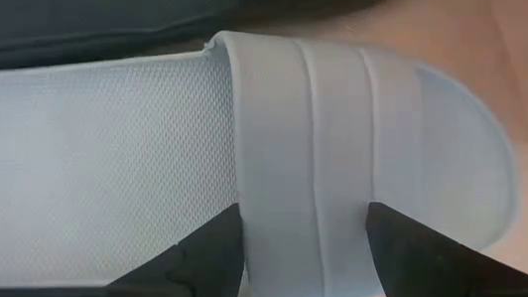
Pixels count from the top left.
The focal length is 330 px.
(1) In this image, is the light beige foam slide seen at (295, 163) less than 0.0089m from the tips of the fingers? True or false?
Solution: false
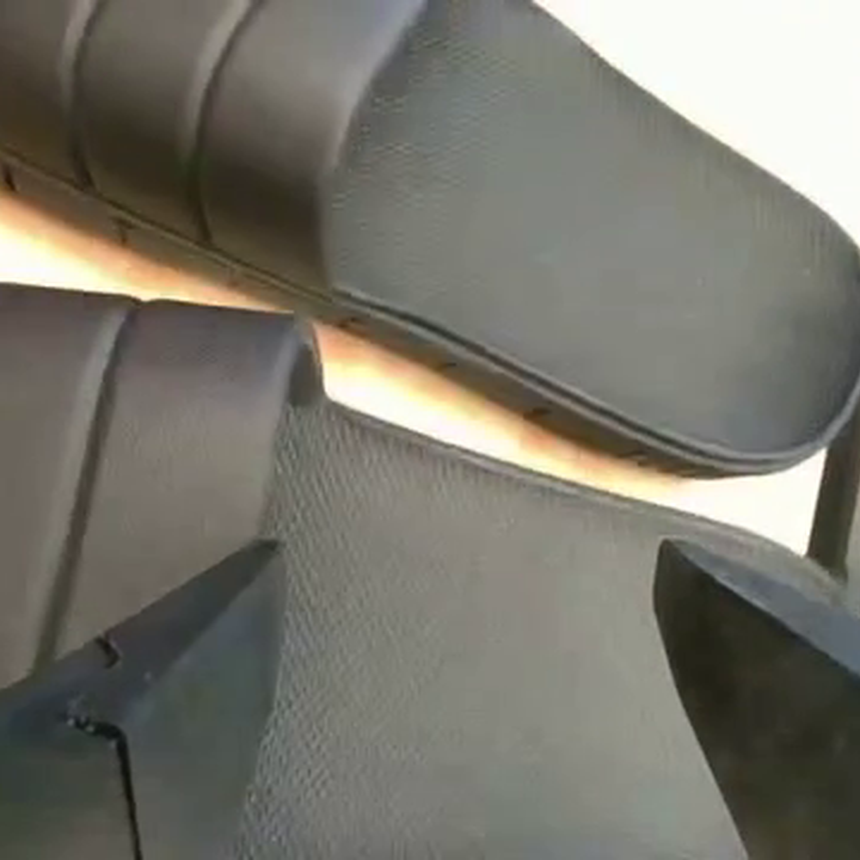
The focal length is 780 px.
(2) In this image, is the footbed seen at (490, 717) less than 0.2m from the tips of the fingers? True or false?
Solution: true
